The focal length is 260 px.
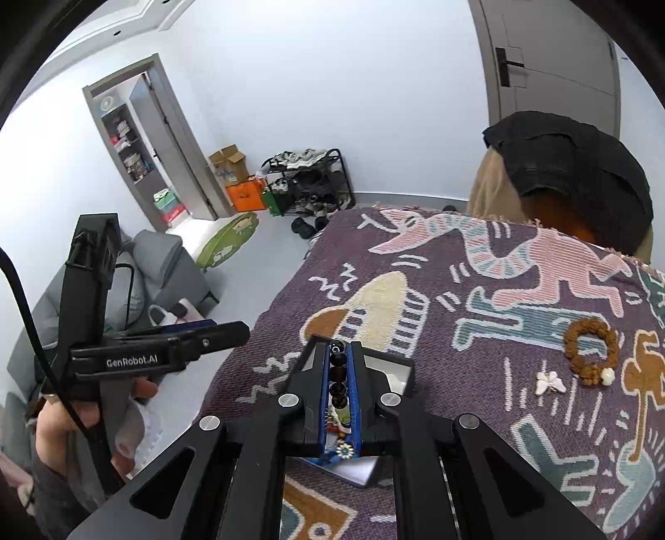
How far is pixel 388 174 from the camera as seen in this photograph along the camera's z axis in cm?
167.1

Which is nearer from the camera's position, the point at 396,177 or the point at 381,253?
the point at 381,253

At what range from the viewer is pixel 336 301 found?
1.142 ft

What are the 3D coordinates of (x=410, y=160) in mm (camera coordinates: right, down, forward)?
(491, -834, 1505)

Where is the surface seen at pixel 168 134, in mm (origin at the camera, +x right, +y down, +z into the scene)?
(-1720, -1545, 1846)

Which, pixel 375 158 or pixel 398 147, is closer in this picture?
pixel 398 147

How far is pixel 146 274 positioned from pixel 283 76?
1.62m

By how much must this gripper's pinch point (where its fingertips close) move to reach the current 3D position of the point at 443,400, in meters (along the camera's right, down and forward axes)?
(0.105, 0.078, 0.093)

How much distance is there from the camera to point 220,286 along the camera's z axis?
1.72 metres

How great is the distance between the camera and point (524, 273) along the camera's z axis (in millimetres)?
289

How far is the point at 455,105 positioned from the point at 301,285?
1.44 meters

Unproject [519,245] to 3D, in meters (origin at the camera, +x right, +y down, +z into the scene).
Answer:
(0.272, -0.060, 0.308)

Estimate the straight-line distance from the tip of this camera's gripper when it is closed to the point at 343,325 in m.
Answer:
0.19

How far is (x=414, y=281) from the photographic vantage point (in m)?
0.34

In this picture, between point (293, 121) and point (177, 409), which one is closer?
point (177, 409)

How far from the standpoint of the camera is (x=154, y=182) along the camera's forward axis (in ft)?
8.73

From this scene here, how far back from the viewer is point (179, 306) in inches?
49.07

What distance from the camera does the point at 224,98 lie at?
161.2 centimetres

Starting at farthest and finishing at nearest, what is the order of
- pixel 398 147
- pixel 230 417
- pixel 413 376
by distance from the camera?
pixel 398 147, pixel 230 417, pixel 413 376

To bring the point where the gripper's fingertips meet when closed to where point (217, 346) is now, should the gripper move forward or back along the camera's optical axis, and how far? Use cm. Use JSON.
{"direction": "forward", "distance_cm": 3.2}

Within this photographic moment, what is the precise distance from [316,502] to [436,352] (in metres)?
0.20

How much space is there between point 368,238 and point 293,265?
1.28 meters

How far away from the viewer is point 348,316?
0.33 metres

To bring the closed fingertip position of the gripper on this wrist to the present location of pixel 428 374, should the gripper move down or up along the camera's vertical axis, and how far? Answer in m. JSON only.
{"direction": "down", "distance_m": 0.057}

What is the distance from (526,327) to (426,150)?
151.1 cm

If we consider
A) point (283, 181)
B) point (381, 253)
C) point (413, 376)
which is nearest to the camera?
point (413, 376)

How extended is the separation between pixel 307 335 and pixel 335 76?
1656 mm
